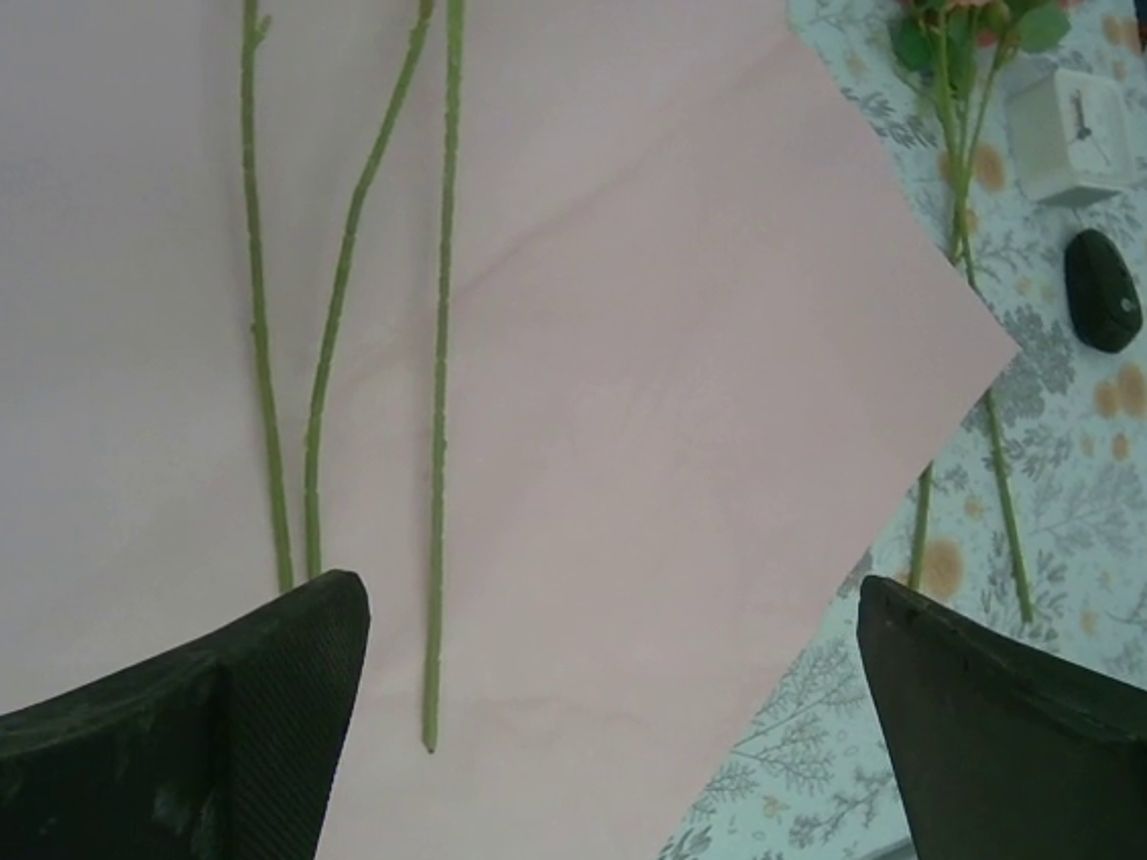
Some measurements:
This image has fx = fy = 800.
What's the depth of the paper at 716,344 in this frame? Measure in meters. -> 0.437 m
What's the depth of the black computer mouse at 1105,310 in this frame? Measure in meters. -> 0.587 m
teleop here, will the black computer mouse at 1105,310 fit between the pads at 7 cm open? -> yep
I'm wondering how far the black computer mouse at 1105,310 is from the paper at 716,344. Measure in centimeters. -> 35.0 cm
